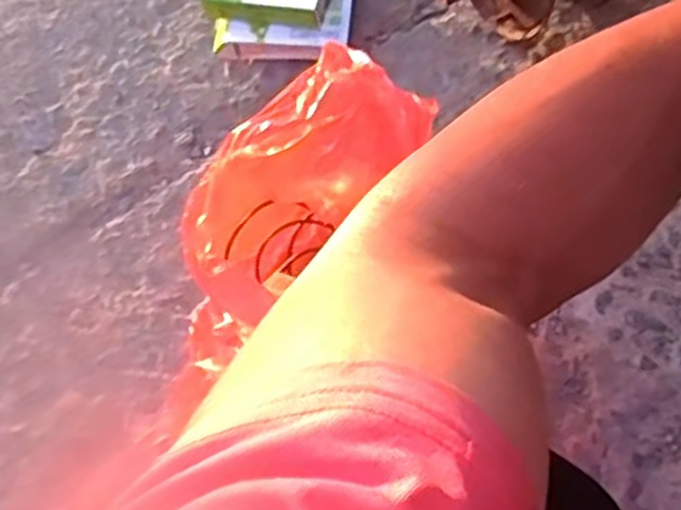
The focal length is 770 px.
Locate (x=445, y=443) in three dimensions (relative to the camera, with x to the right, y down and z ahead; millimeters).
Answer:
(24, 42, 174)

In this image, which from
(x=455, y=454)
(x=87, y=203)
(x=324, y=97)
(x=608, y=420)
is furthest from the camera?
(x=87, y=203)

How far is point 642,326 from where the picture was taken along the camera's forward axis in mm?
667

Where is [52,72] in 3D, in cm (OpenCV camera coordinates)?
(-30.4, -19.6, 83.3)

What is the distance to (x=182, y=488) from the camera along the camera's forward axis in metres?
0.166

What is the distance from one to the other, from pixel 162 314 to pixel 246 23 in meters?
0.312

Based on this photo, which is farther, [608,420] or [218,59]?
[218,59]

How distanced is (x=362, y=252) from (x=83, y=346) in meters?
0.526

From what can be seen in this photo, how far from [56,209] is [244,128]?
0.330 metres

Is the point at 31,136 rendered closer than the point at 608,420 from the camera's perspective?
No

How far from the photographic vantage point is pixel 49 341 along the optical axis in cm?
71.3

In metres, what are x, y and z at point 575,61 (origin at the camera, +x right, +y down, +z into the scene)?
(0.089, -0.074, 0.283)

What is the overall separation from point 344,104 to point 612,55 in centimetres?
25.8

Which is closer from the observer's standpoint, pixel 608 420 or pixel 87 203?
pixel 608 420

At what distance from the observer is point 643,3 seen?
815mm

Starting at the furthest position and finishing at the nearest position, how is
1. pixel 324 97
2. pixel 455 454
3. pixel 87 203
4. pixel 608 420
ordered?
pixel 87 203, pixel 608 420, pixel 324 97, pixel 455 454

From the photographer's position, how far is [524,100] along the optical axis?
0.273 meters

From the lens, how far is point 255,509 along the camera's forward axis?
6.21 inches

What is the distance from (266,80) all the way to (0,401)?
39.3 cm

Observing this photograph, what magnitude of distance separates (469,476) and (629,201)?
6.04 inches

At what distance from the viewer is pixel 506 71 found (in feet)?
2.595

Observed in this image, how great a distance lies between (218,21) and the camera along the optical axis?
2.702ft

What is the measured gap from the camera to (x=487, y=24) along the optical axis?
0.814 meters
